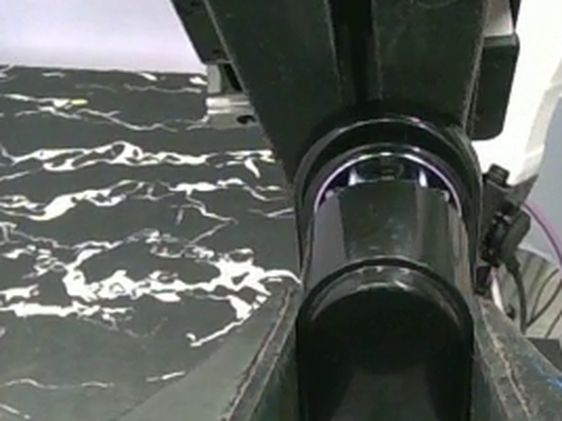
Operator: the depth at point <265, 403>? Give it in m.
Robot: 0.103 m
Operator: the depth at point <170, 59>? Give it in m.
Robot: 0.811 m
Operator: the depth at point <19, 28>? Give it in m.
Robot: 0.799 m
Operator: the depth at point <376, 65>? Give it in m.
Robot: 0.159 m
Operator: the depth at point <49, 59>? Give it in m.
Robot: 0.817 m
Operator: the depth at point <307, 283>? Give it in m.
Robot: 0.132 m
